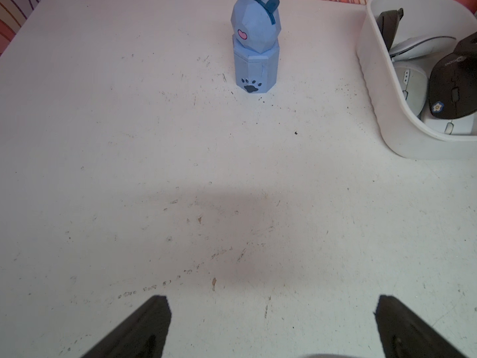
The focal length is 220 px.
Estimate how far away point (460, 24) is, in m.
0.338
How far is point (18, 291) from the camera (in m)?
0.204
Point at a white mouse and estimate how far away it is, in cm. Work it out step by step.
Pixel: (412, 75)
Endpoints: (407, 62), (422, 107)
Size in the image = sqrt((422 - 407)^2 + (107 - 62)^2) = 47 px
Real size ≈ 6.4 cm
Distance from the camera = focal length * real size / size in the image = 220 * 6.4 / 47 = 30.0 cm
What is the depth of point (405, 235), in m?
0.253
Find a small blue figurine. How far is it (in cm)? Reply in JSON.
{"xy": [255, 22], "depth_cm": 24.1}
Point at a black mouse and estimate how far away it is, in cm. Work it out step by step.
Pixel: (460, 74)
Endpoints: (454, 118), (462, 56)
Size in the image = sqrt((462 - 454)^2 + (118 - 56)^2) = 63 px
Real size ≈ 7.6 cm
Distance from the camera = focal length * real size / size in the image = 220 * 7.6 / 63 = 26.5 cm
